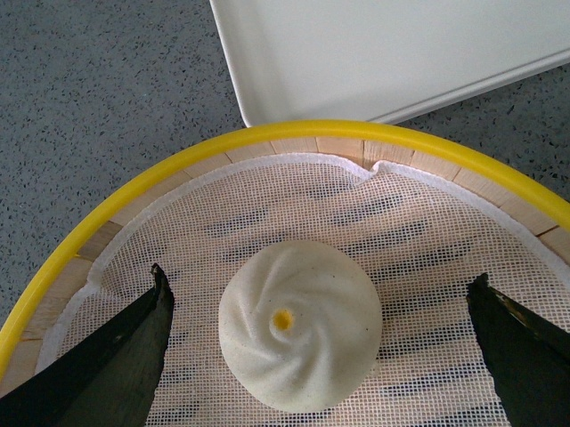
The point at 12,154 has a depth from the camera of 25 centimeters.
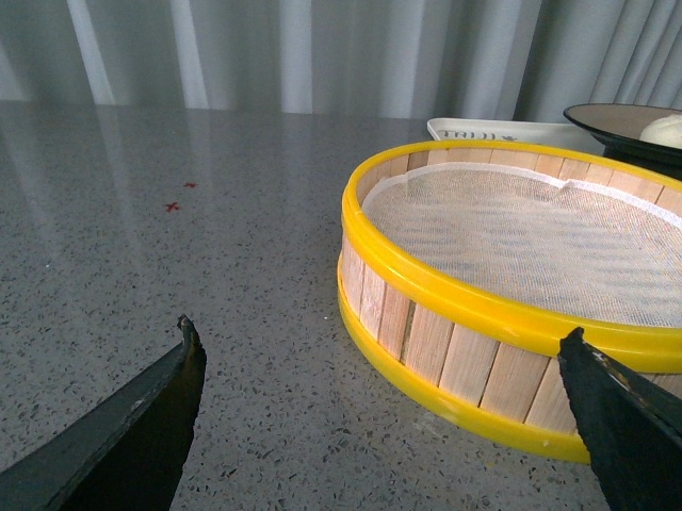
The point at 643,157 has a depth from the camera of 33 centimeters.
